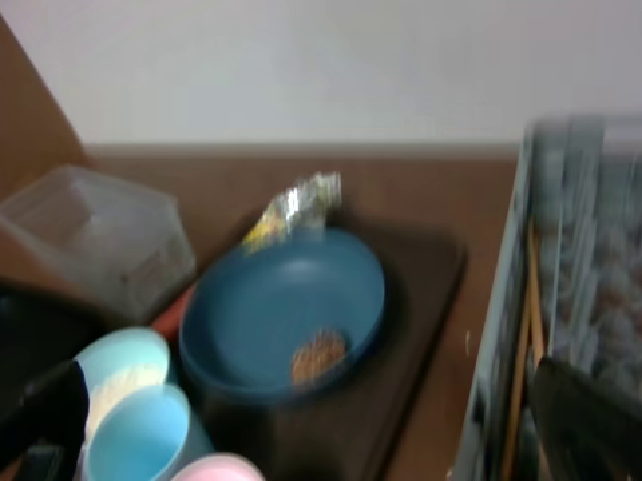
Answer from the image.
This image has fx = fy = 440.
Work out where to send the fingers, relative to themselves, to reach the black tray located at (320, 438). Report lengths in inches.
0.2 inches right, 8.8 inches down and 7.1 inches forward in the hand's frame.
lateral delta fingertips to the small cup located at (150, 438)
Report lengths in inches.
My estimate is 4.8 inches left.
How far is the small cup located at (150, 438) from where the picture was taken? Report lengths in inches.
The camera is 12.9 inches from the small cup located at (150, 438).
